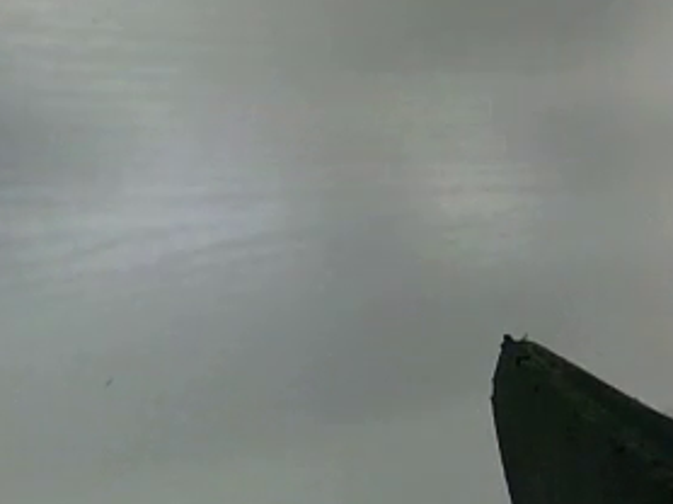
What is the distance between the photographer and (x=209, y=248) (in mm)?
244

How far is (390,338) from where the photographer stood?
297 mm

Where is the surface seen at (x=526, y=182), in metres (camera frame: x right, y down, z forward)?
(0.059, -0.022, 0.301)

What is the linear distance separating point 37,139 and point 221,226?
56mm

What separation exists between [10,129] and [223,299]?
0.254ft

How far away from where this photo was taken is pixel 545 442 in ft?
0.41

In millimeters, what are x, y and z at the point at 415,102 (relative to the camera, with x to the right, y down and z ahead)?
(21, -41, 262)

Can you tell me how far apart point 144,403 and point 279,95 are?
9.0 centimetres

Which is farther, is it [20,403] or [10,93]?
[20,403]

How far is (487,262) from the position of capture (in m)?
0.31

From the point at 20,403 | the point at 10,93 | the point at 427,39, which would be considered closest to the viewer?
the point at 10,93

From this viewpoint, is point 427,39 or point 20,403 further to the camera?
point 427,39

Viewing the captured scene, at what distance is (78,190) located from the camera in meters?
0.22

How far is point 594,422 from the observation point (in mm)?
108

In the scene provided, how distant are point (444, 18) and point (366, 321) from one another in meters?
0.09

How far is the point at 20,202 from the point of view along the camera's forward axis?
0.21 meters

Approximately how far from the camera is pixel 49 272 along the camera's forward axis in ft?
0.72

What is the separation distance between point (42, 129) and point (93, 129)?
1.2cm

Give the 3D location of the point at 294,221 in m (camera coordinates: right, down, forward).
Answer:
(-0.012, -0.008, 0.256)

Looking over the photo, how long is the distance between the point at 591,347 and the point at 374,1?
0.18 meters

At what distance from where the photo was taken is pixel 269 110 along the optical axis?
0.773 feet

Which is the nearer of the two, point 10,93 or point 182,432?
point 10,93

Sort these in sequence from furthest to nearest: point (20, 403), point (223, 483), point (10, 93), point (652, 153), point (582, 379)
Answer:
1. point (652, 153)
2. point (223, 483)
3. point (20, 403)
4. point (10, 93)
5. point (582, 379)
